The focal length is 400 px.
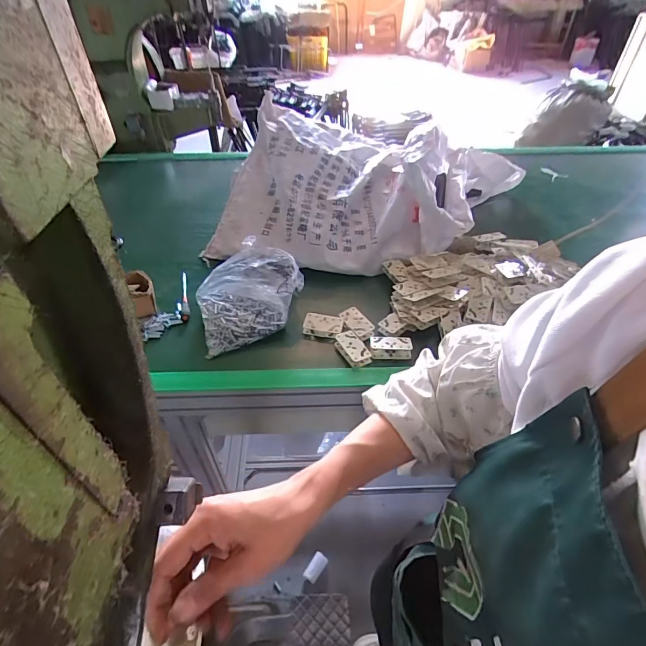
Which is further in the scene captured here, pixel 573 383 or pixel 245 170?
pixel 245 170

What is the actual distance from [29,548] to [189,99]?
2.031m

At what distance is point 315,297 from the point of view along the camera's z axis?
0.947 meters

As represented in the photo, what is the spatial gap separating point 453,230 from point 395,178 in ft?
0.723

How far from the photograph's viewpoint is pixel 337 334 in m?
0.796

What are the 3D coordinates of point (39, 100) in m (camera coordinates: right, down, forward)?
(-0.085, -0.067, 0.120)

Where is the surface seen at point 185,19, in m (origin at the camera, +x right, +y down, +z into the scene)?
(-0.568, -1.258, 1.650)

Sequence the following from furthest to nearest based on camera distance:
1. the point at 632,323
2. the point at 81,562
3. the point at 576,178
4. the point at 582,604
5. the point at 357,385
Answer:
the point at 576,178, the point at 357,385, the point at 632,323, the point at 582,604, the point at 81,562

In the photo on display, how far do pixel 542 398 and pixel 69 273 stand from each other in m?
0.266

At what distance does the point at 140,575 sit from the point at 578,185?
158.7 centimetres

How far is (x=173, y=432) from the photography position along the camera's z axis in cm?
81.4

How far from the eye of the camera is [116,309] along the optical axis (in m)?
0.181

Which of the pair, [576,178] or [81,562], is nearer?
[81,562]

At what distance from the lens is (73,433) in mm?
136

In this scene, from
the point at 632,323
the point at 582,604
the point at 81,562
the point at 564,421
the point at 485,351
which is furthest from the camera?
the point at 485,351

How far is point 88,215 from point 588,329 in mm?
249

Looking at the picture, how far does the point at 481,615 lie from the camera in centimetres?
27.5

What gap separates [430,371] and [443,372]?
2.0cm

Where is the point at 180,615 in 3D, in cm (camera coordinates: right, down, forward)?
(-9.6, 19.7, 26.7)

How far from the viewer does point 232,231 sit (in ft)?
3.393

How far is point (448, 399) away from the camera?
37.3cm

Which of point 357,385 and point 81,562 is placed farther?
point 357,385

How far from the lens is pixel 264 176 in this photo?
41.72 inches
